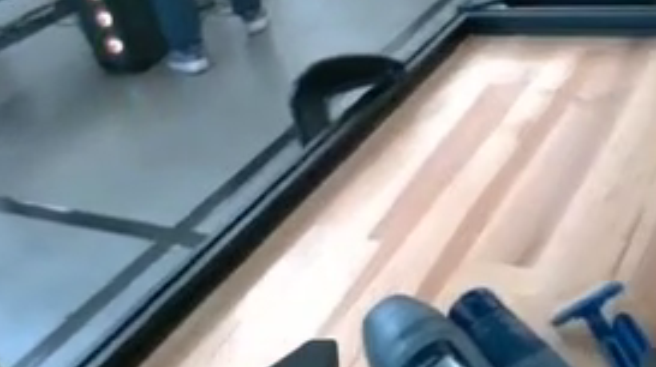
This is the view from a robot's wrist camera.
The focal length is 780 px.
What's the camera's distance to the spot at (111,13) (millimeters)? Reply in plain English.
From the lens, the spot at (111,13) is about 3462 millimeters away.
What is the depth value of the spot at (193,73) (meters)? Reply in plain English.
From the lens, the spot at (193,73) is about 3.378 meters away.
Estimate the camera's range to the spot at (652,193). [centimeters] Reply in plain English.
The distance between the lens and the spot at (652,193) is 46.2 centimeters.
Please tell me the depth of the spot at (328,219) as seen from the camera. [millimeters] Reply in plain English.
The estimated depth of the spot at (328,219) from the camera is 527 millimeters.
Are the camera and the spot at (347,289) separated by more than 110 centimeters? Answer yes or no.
No
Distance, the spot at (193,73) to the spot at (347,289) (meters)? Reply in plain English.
The segment joining the spot at (193,73) and the spot at (347,289) has a length of 3.020 meters.
